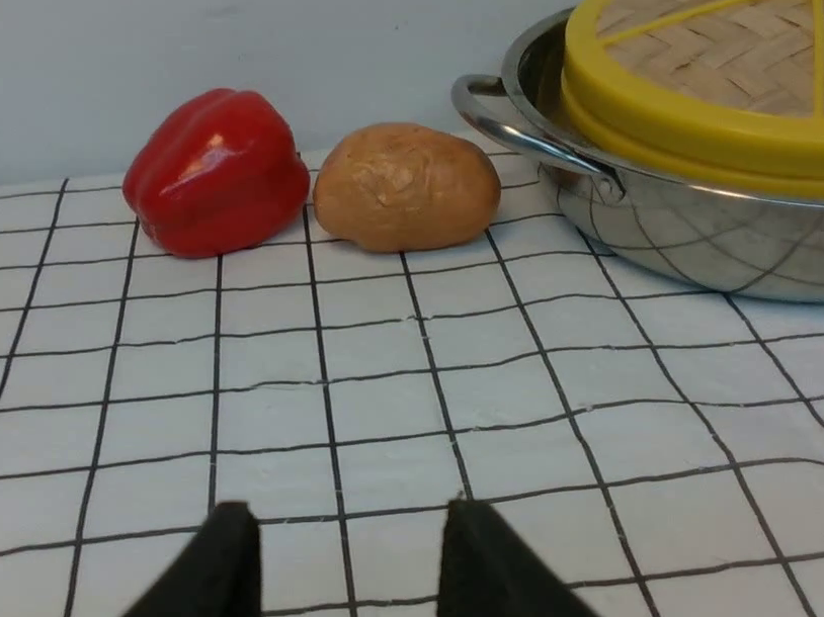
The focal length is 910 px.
Between the lid at [769, 77] and the red pepper at [217, 178], which is at greater depth? Tell me briefly.

The red pepper is further away.

Would you mind estimating how wide the red pepper at [217, 178] is? Answer in centimeters. Tell me briefly.

It's about 9 cm across.

Measure the straight-line distance from the lid at [769, 77] to the red pepper at [217, 178]. Answer in centimeters. Tell me briefly.

I'd say 25 cm.

